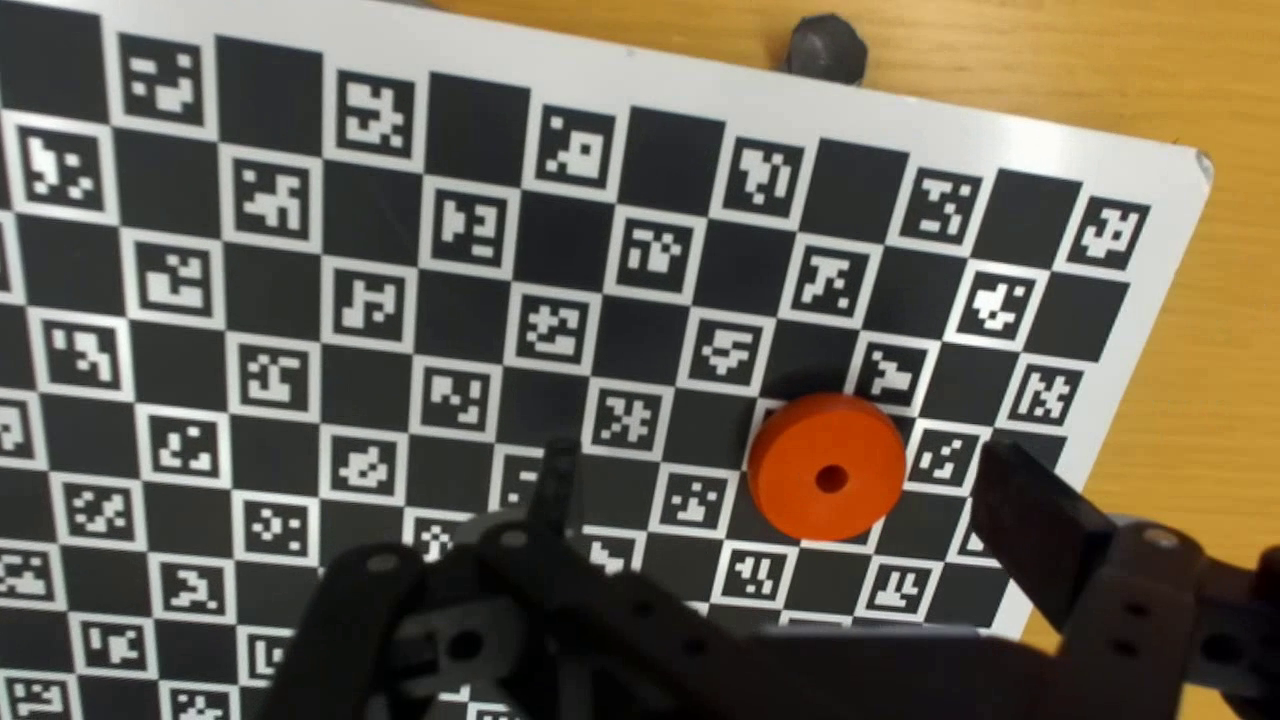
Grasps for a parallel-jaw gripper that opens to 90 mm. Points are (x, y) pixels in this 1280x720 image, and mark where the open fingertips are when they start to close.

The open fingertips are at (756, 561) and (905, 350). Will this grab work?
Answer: Yes

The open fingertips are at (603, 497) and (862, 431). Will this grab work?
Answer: No

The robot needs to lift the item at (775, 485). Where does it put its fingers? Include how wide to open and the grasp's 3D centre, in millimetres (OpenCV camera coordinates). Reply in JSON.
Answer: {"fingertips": [[716, 518], [931, 398]], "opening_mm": 59, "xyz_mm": [43, 23, 178]}

